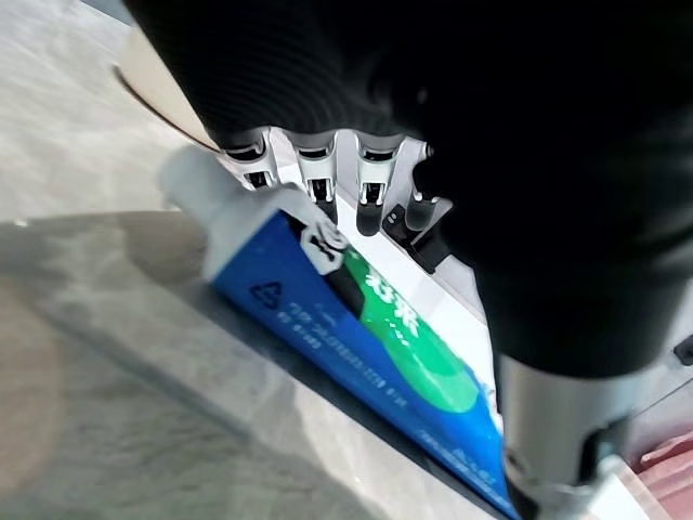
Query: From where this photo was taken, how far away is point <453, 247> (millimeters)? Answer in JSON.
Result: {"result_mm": 64}
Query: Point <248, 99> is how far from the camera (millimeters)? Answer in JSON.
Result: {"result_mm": 77}
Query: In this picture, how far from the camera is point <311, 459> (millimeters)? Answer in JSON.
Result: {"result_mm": 122}
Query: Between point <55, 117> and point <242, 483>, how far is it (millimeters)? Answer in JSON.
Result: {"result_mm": 152}
